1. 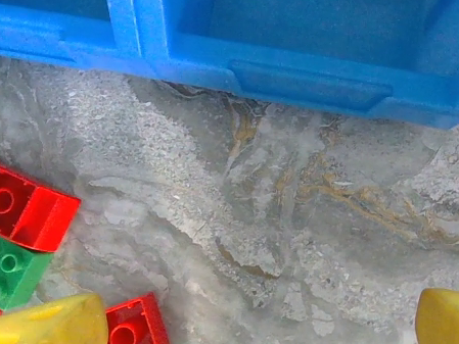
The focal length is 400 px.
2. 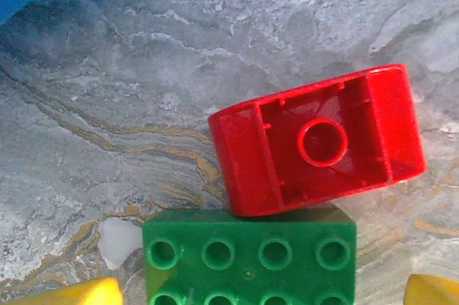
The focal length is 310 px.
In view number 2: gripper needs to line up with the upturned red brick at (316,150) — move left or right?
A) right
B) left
A
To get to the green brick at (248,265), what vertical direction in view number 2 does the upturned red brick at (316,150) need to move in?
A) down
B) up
A
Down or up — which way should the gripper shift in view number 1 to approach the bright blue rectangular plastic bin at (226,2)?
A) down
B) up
B
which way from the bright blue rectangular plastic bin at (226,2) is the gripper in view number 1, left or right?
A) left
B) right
B
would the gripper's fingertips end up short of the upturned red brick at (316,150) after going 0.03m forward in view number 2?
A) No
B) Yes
A
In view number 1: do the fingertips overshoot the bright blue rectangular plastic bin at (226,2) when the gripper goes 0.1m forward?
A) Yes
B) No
B
